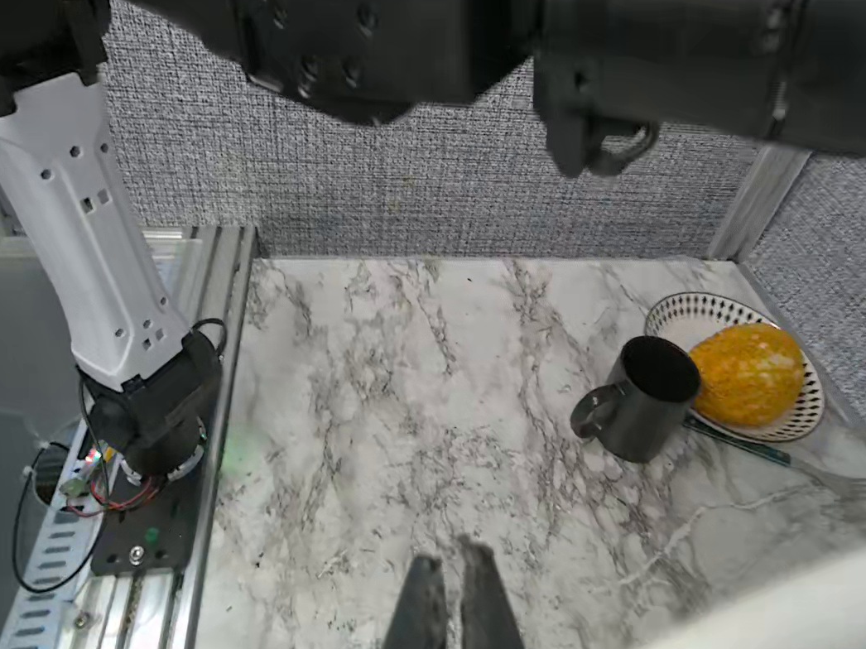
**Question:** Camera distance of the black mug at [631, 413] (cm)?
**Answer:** 54.1 centimeters

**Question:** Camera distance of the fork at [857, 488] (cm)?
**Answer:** 59.7 centimeters

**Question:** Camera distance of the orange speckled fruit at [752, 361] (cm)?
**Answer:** 60.2 centimeters

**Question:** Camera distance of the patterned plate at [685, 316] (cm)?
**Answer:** 72.4 centimeters

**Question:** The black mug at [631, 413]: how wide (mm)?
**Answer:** 79 millimeters

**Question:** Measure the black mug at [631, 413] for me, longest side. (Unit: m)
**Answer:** 0.124 meters

